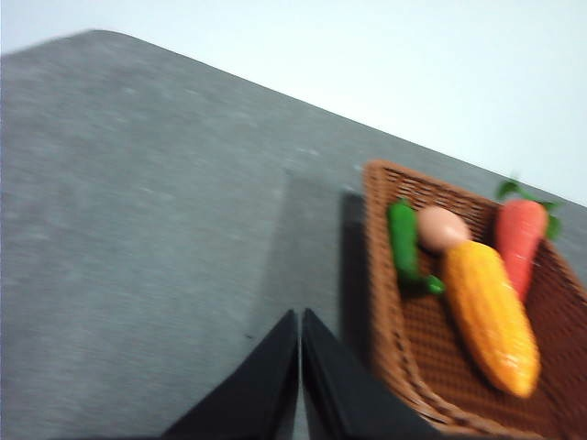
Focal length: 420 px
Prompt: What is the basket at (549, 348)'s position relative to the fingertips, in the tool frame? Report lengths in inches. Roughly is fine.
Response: 8 inches right; 5 inches down; 7 inches forward

